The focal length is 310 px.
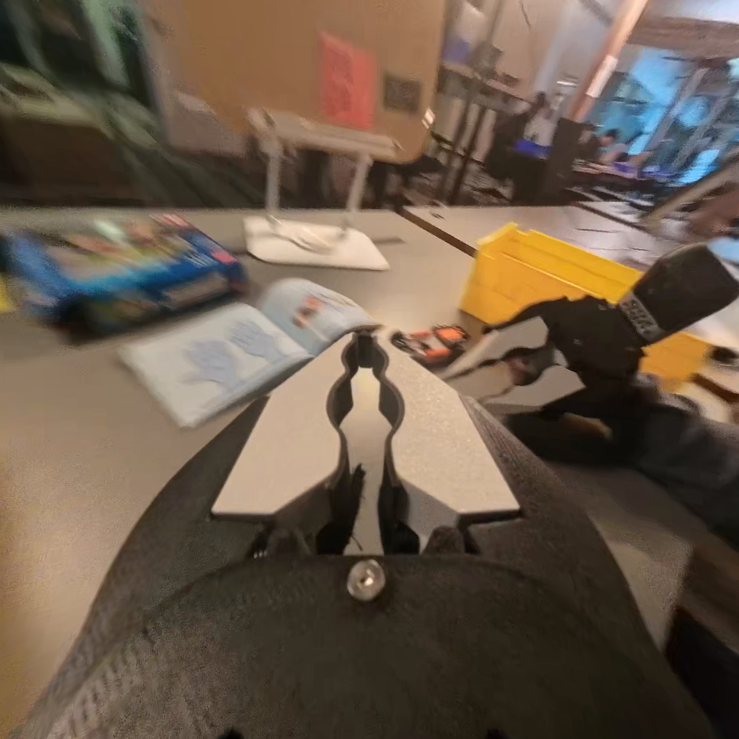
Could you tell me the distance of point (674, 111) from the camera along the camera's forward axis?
4.333 metres

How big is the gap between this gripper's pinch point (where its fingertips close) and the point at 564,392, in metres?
0.189

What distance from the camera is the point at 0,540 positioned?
172 millimetres

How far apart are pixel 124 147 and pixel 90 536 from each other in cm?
406.9

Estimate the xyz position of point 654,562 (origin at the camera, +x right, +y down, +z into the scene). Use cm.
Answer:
(22.6, 15.3, 24.5)

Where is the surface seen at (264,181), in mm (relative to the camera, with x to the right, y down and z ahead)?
(-1028, -1832, 3028)

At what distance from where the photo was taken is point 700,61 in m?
4.059

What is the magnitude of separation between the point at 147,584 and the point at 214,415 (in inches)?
8.90

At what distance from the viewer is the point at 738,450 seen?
0.277 metres

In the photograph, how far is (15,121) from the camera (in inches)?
68.54

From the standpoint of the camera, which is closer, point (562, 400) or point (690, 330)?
point (562, 400)

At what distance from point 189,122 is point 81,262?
4.025 m

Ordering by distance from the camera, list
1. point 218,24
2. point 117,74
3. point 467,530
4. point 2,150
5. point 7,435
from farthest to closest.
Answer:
1. point 117,74
2. point 2,150
3. point 218,24
4. point 7,435
5. point 467,530

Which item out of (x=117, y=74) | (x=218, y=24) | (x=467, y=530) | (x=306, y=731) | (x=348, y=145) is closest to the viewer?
(x=306, y=731)

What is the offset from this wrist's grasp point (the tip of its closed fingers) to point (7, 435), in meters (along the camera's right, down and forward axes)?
(-0.248, 0.061, 0.060)

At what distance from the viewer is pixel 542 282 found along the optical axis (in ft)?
1.303

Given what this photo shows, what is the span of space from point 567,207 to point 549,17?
178.16 inches

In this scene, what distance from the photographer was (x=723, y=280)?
0.180m

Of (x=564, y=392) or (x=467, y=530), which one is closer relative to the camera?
(x=467, y=530)

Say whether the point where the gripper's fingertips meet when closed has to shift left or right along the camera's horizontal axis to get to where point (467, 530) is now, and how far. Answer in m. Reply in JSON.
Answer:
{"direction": "right", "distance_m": 0.019}

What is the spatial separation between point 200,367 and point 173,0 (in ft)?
1.239

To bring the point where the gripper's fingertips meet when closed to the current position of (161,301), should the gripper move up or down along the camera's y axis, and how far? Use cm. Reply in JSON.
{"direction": "up", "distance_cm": 5.4}

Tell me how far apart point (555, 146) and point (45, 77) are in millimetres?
4866

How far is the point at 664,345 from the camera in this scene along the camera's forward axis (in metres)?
0.357

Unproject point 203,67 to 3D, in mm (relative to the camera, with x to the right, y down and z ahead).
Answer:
(-184, -335, 343)

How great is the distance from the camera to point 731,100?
3.991 m

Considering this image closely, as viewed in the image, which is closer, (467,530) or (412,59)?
(467,530)
